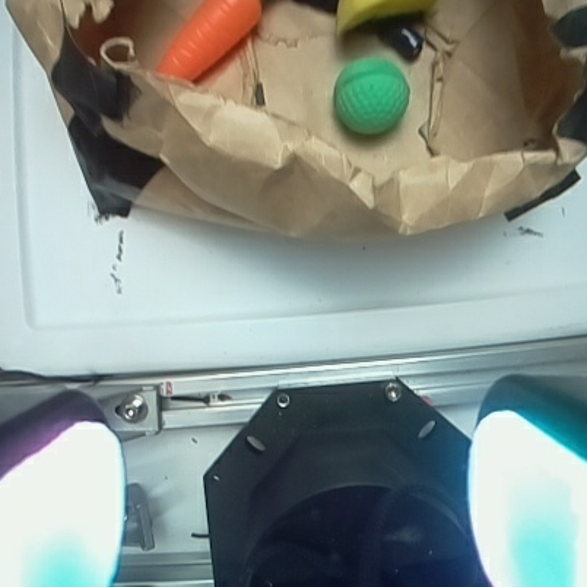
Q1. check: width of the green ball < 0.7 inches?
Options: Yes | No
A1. No

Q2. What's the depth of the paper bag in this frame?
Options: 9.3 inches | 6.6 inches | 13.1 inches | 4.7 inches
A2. 6.6 inches

